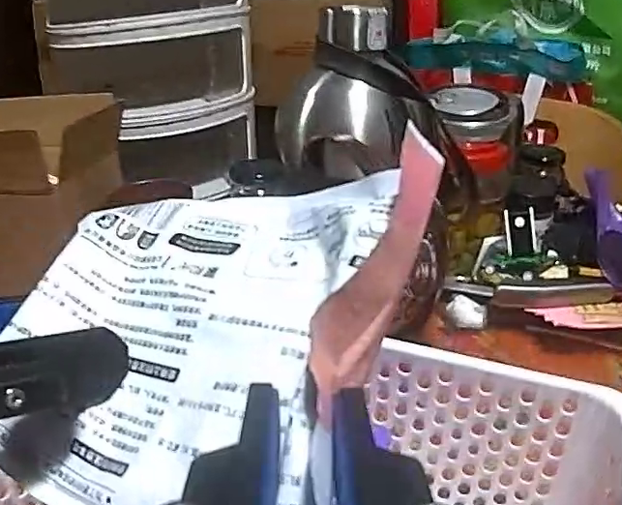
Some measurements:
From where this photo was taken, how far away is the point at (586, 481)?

around 27.3 centimeters

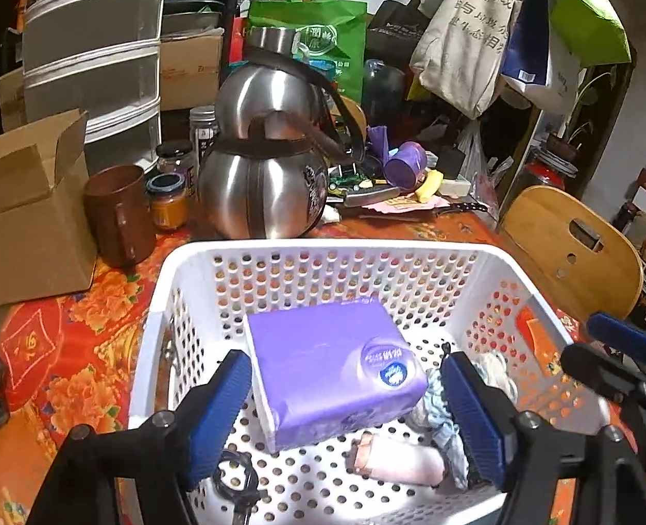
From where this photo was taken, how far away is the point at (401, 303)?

around 30.6 centimeters

